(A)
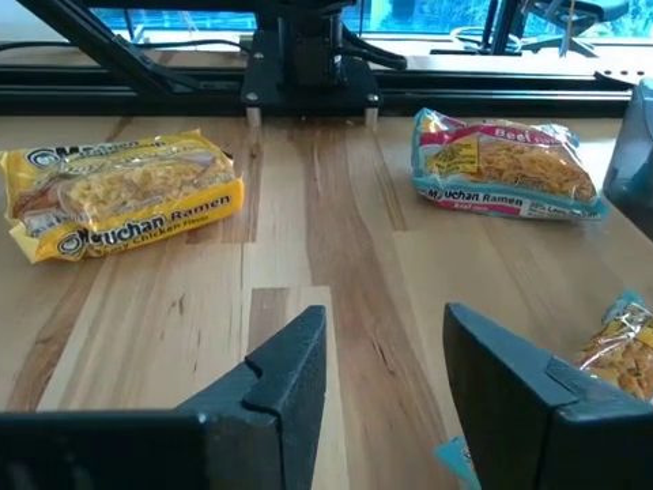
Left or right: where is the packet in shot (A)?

left

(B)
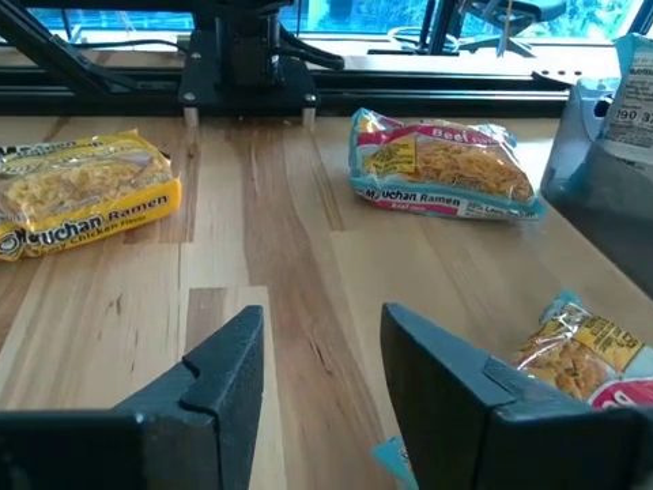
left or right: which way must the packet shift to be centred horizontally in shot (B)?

right

